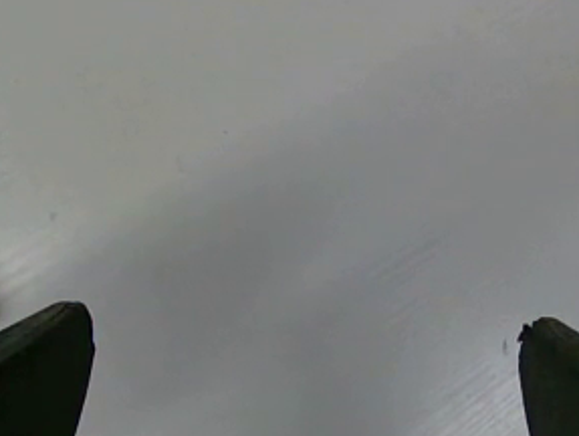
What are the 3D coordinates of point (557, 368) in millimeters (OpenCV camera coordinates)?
(42, 24, 121)

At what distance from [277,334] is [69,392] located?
0.650 feet

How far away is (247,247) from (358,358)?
0.225 ft

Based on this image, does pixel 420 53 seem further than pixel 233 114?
Yes

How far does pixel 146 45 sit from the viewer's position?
1.101ft

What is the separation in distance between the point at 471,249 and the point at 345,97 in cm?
9.0

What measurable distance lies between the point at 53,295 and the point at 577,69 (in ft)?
0.88

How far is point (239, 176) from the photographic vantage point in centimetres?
33.9

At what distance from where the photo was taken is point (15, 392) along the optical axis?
11.9 cm

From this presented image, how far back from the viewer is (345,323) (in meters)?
0.34

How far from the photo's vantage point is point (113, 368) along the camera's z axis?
1.043ft

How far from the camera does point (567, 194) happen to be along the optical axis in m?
0.38

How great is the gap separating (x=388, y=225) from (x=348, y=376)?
69 millimetres

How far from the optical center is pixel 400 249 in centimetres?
35.5

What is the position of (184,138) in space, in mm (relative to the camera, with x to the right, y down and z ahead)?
(-43, -33, 335)

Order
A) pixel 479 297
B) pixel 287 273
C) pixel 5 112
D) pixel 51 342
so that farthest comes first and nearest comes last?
pixel 479 297 → pixel 287 273 → pixel 5 112 → pixel 51 342

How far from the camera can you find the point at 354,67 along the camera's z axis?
1.177ft

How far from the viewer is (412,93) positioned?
36.5 centimetres

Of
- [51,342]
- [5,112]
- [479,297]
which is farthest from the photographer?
[479,297]

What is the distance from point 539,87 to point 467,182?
0.06 m

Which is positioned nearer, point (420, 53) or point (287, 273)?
point (287, 273)

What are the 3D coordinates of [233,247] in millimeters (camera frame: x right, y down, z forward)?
(-23, 12, 336)

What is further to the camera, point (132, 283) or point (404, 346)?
point (404, 346)
